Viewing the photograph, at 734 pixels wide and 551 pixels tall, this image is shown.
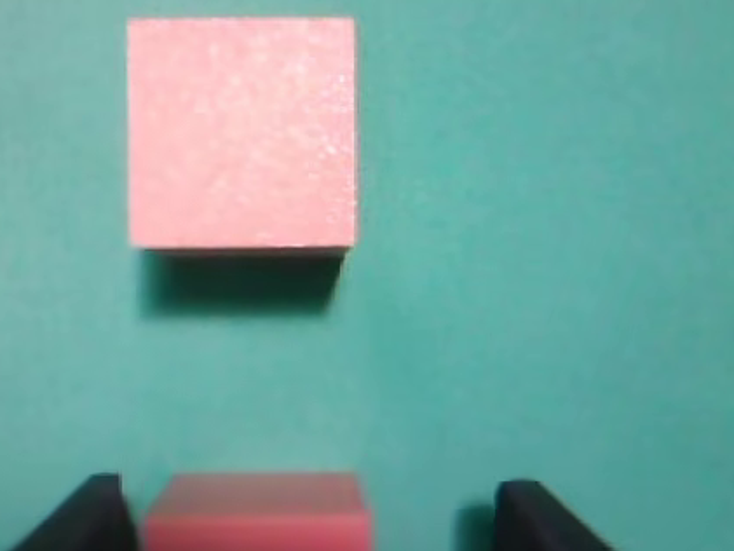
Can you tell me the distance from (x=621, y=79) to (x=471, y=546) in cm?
8.0

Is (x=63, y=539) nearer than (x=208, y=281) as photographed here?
Yes

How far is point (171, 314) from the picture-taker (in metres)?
0.14

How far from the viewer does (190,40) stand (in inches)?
4.34

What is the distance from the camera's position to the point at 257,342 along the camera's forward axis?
13.7 centimetres

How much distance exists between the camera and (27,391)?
5.30 inches

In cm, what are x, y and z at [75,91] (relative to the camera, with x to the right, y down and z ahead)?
(-4.7, -3.0, 13.6)

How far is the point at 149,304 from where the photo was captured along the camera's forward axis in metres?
0.14

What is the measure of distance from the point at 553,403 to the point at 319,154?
0.06 metres

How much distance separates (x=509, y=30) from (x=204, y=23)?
0.06m

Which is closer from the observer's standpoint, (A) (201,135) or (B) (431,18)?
(A) (201,135)

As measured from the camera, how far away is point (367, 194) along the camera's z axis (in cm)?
14.0

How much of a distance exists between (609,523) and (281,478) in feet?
0.17

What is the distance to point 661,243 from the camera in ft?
0.47

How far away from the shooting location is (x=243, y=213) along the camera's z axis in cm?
11.2

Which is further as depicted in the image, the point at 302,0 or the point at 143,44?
the point at 302,0

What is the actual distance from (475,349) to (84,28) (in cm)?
8.2

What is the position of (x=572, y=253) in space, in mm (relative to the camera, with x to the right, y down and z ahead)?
(33, -4, 142)

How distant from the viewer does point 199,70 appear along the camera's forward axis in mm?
111

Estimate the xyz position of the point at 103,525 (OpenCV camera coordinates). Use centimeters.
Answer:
(-3.2, 3.0, 10.2)

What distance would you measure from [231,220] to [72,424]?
0.05 m
